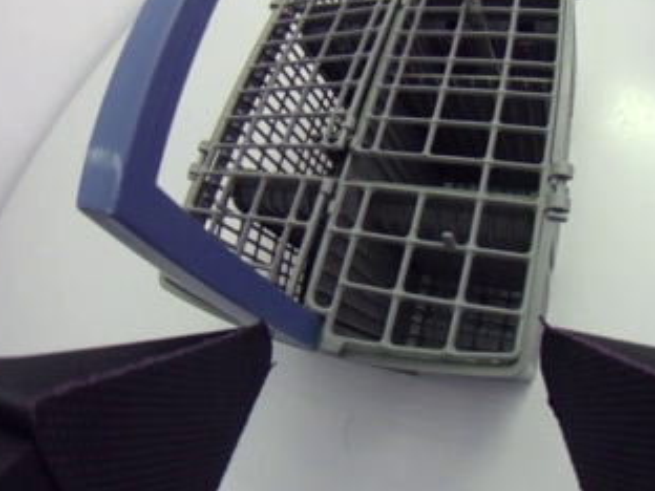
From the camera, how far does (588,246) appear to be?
0.759ft

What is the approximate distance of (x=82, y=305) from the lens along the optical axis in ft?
1.33

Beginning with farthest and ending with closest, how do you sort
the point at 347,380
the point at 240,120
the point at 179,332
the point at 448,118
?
the point at 179,332 → the point at 347,380 → the point at 240,120 → the point at 448,118

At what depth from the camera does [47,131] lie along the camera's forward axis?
57.9 cm

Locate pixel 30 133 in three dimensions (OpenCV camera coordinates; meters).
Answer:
(-0.426, -0.144, 0.563)

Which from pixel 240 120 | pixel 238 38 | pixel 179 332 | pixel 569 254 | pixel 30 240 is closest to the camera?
pixel 240 120

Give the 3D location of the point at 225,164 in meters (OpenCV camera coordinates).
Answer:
(-0.044, -0.034, 0.198)

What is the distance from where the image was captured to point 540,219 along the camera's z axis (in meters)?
0.14

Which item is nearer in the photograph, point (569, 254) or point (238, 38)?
point (569, 254)

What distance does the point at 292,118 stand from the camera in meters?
0.19

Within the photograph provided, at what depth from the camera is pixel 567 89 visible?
14.7cm

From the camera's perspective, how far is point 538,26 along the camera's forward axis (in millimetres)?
165

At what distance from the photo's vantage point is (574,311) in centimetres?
22.5

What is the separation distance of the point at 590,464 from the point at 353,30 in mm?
191

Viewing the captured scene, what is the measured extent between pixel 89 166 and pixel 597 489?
11.3 centimetres

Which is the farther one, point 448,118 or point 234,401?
point 448,118

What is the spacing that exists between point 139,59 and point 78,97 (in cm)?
57.7

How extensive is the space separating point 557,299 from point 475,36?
14.4 cm

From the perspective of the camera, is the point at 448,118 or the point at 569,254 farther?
the point at 569,254

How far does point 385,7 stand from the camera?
0.627ft

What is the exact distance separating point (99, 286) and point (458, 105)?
0.36 metres

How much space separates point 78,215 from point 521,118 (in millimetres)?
447

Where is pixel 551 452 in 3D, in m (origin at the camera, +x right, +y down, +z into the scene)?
(0.109, 0.108, 0.207)
